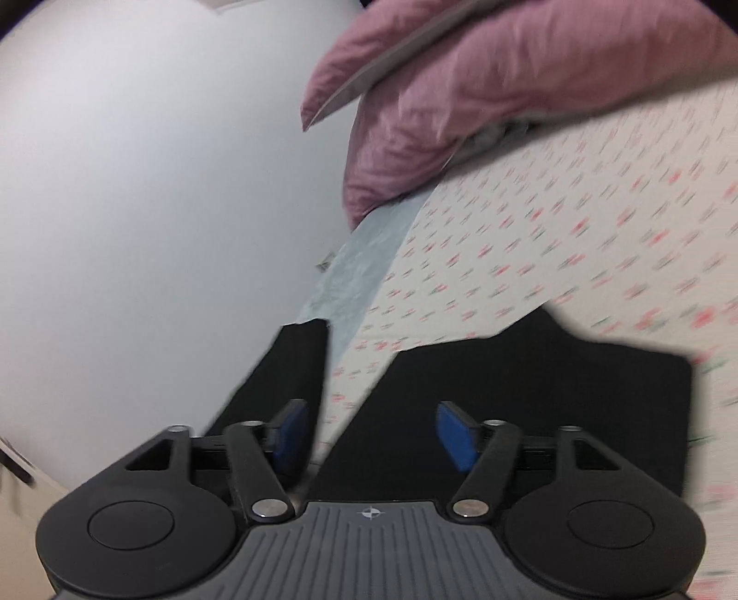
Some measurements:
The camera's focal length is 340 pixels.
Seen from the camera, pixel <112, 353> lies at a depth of 80 cm.
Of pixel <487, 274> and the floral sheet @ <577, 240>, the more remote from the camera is pixel <487, 274>.
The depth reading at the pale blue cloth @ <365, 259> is 55 cm.
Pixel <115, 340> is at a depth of 81 cm.
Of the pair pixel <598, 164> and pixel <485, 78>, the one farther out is pixel <485, 78>.
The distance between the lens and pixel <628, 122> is 26 cm.
